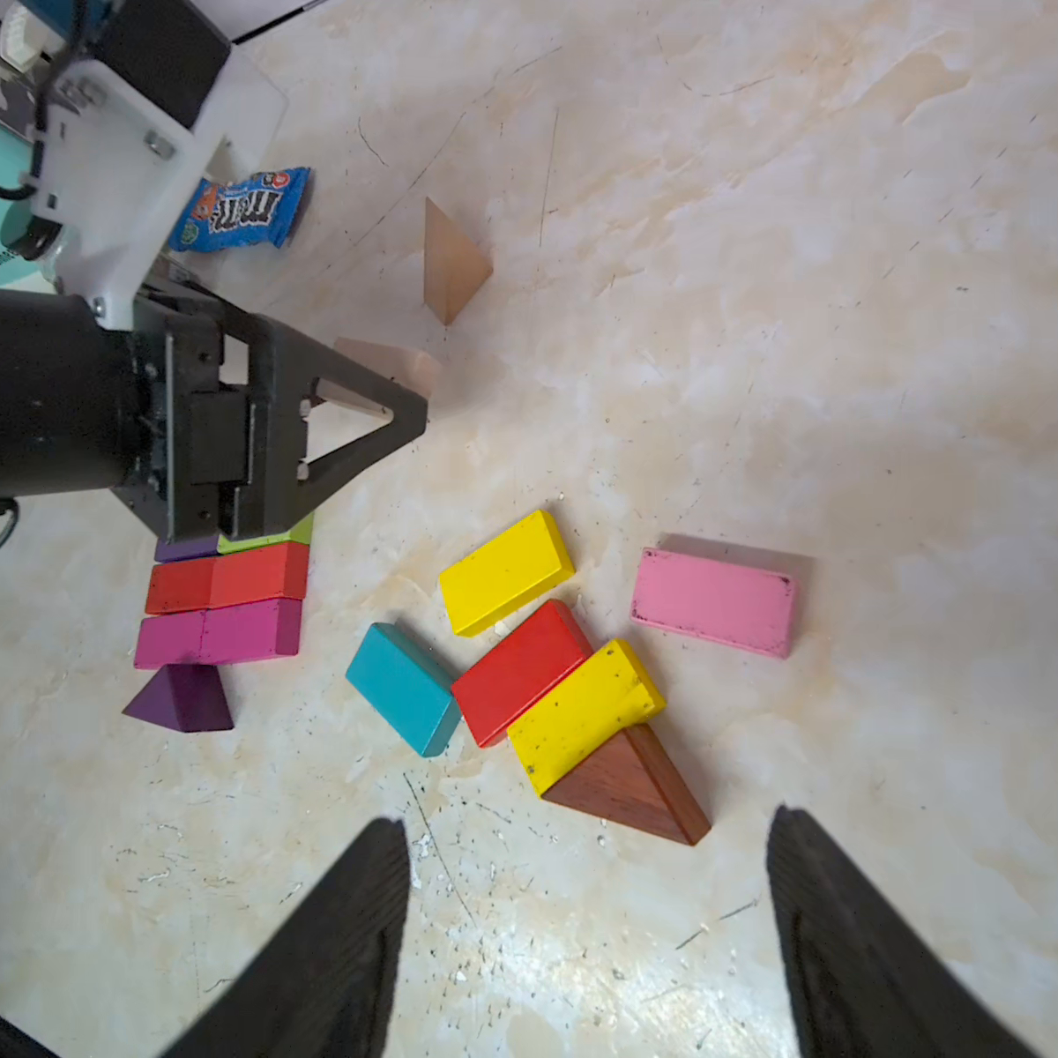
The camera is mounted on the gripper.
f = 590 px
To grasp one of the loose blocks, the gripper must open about 2.9 centimetres.
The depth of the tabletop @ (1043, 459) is 21.2 centimetres.
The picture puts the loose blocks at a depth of 25.3 centimetres.
